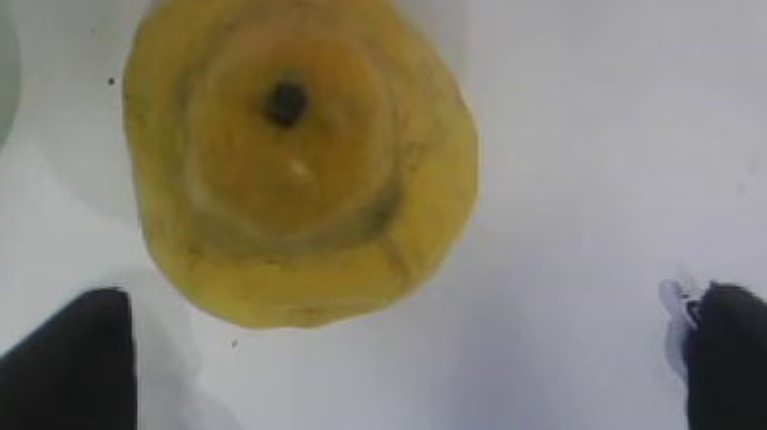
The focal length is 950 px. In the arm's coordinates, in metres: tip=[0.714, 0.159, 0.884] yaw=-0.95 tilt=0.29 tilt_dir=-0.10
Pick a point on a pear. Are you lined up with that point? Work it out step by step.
Pear: at (301, 140)
Spot straight below the gripper: (362, 254)
Offset right in the image ≈ -0.013 m
Offset up in the image ≈ 0.024 m
Image right, in the arm's axes = (cos(yaw), sin(yaw)) = (cos(-0.95), sin(-0.95)) = (0.582, -0.813)
Image up, in the arm's axes = (-sin(yaw), cos(yaw)) = (0.813, 0.582)
Move = offset right * image right + offset up * image up = -0.013 * (0.582, -0.813) + 0.024 * (0.813, 0.582) = (0.012, 0.025) m
Target = tip + move = (0.714, 0.159) + (0.012, 0.025) = (0.726, 0.184) m
Length of the move = sqrt(0.012^2 + 0.025^2) = 0.028 m
Lined up (within 0.02 m)? 0.028 >= 0.02, so no
